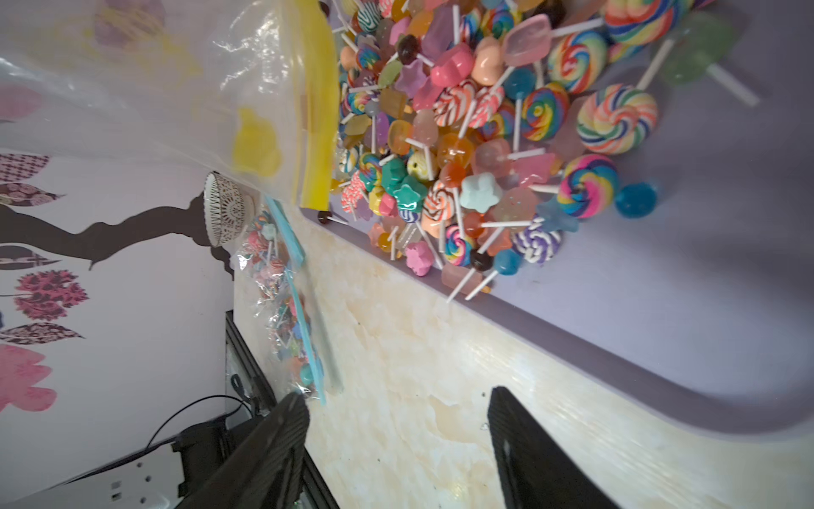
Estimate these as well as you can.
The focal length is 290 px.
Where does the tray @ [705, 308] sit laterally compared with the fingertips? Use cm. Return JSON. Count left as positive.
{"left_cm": -12.4}
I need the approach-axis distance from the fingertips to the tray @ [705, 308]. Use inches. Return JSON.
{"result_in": 1.2}
